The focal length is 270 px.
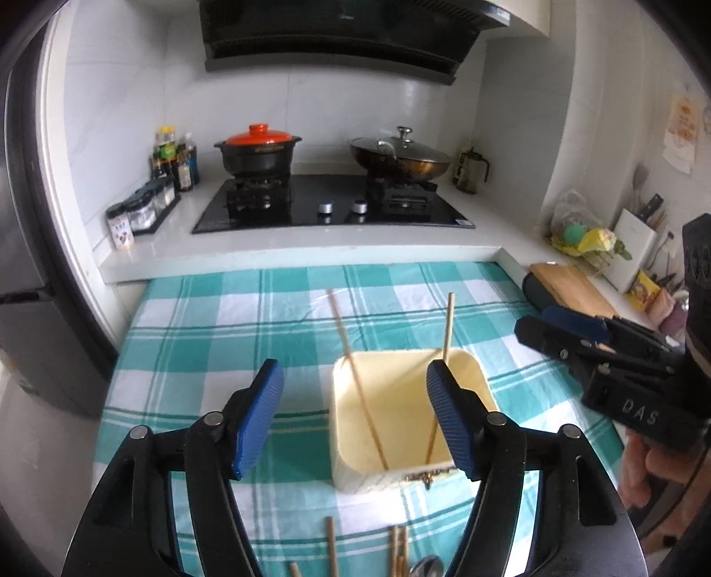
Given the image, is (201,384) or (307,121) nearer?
(201,384)

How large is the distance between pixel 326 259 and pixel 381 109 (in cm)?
72.3

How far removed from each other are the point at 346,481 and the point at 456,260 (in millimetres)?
571

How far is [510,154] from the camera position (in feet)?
2.616

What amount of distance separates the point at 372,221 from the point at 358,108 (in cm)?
55.5

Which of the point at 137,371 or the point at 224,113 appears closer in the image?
the point at 137,371

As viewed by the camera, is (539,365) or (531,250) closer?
(539,365)

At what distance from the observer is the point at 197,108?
2.347ft

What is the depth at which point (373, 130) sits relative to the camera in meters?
0.932

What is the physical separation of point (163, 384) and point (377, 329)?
1.225ft

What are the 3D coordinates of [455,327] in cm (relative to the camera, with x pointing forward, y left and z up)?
(49.4, -19.3, -6.5)

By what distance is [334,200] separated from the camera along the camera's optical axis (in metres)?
0.756

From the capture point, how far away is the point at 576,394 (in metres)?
0.373

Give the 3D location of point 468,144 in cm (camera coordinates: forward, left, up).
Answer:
(101.6, -51.2, 66.3)

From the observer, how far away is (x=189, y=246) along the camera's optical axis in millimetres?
525

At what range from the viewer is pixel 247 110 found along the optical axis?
78.3 centimetres

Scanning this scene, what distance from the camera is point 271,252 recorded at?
1.774 ft
